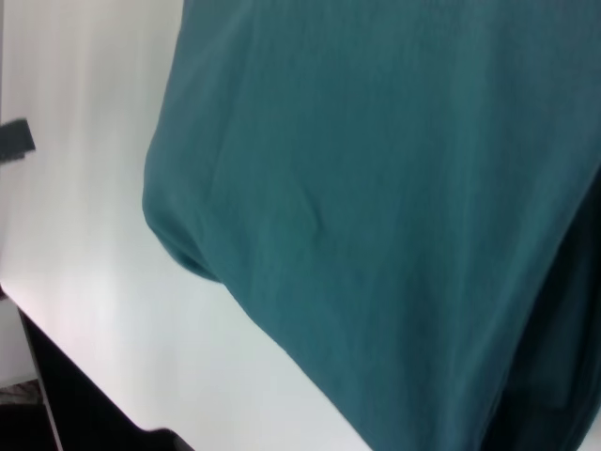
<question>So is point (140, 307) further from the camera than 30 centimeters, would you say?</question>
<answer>yes</answer>
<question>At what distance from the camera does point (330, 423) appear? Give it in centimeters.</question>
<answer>approximately 30.1 centimeters</answer>
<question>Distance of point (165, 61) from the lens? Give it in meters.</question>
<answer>approximately 0.416 meters</answer>
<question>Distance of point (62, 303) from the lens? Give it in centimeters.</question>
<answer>approximately 57.3 centimeters</answer>
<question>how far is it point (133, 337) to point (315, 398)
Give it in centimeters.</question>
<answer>approximately 21.4 centimeters</answer>
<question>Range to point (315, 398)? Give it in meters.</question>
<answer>approximately 0.308 meters</answer>
